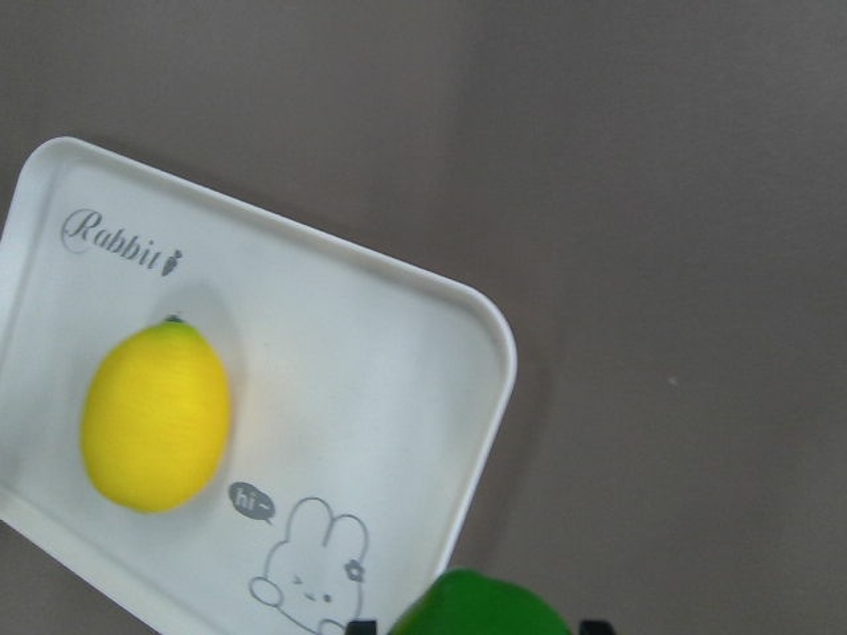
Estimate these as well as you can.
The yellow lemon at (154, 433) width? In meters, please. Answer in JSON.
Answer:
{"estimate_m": 0.067}
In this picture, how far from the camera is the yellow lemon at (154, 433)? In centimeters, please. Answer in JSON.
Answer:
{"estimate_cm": 27.7}
